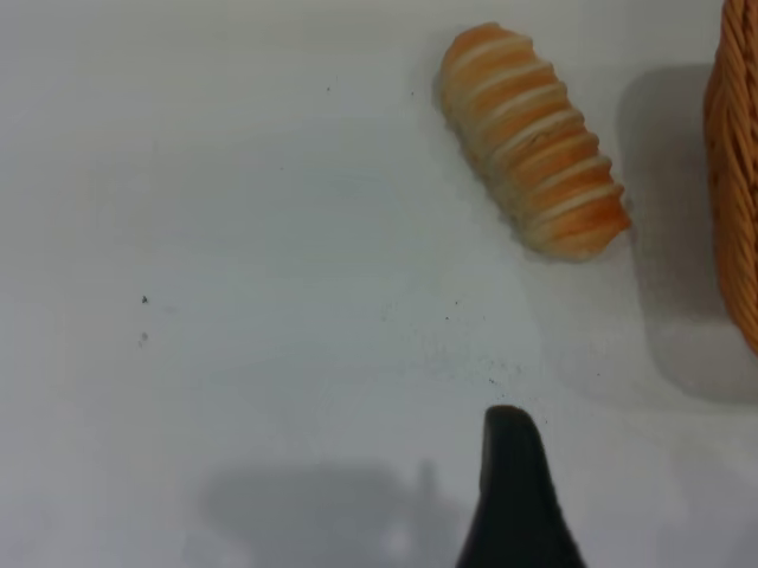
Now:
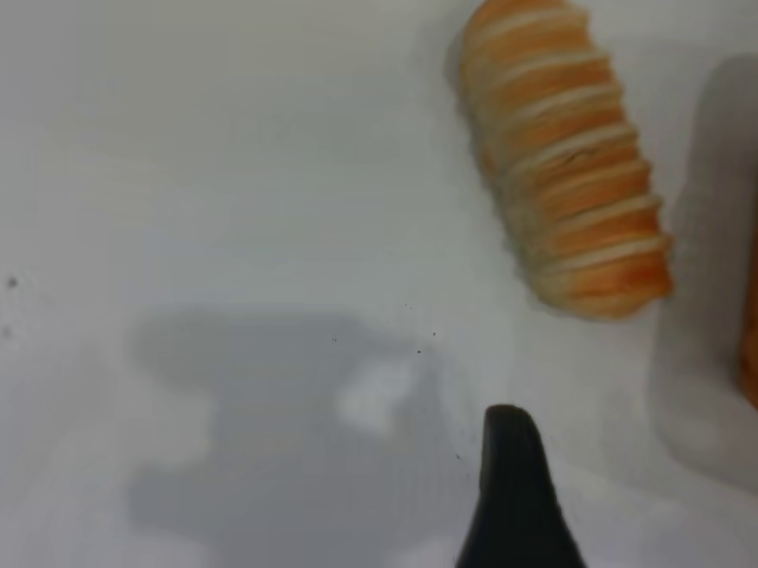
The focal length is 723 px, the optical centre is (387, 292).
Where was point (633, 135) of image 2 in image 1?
[577, 118]
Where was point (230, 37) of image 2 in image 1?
[271, 103]
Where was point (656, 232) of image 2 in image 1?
[609, 182]
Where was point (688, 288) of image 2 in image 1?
[650, 229]
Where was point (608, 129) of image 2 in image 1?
[557, 115]
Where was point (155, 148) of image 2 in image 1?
[230, 188]
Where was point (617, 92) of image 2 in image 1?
[561, 89]
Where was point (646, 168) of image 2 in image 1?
[591, 139]
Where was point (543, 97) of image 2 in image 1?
[504, 101]
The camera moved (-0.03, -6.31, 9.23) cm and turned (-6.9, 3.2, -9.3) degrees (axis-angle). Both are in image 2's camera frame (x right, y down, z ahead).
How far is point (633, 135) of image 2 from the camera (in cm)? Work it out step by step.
Same point in image 1: (577, 118)
Lens distortion: small
Without the rotation = (577, 118) rotated by (6.9, -3.2, 9.3) degrees = (573, 57)
Parallax in y = 57 - 135 = -78 px
Pixels from centre = 57 - 292 = -235 px
Depth = (focal length * move down - pixels from centre * move ahead) / parallax = (723 * (-6.31) - (-235) * 9.23) / (-78) = (-4562.13 - (-2169.05)) / (-78) = -2393.08 / (-78) = 30.7 cm
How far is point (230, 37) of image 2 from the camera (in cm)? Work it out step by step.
Same point in image 1: (271, 103)
Lens distortion: small
Without the rotation = (271, 103) rotated by (6.9, -3.2, 9.3) degrees = (265, -16)
Parallax in y = -16 - 37 = -53 px
Pixels from centre = -16 - 292 = -308 px
Depth = (focal length * move down - pixels from centre * move ahead) / parallax = (723 * (-6.31) - (-308) * 9.23) / (-53) = (-4562.13 - (-2842.84)) / (-53) = -1719.29 / (-53) = 32.4 cm
